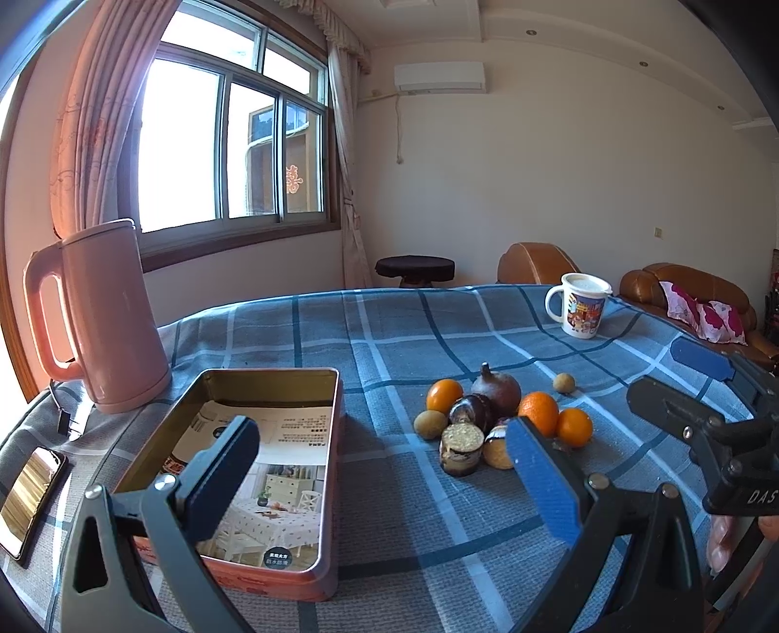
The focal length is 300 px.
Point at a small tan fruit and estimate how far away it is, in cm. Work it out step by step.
Pixel: (431, 422)
Opposite edges: (421, 437), (438, 411)
Size in the image = √((438 - 421)² + (437 - 411)²) = 31 px
Actual size ≈ 2.7 cm
Depth = focal length × actual size / size in the image = 300 × 2.7 / 31 = 26.1 cm
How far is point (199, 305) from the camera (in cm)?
114.6
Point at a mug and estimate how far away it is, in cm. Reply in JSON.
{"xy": [585, 291], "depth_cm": 40.5}
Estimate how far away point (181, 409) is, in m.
0.220
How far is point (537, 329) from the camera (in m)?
0.481
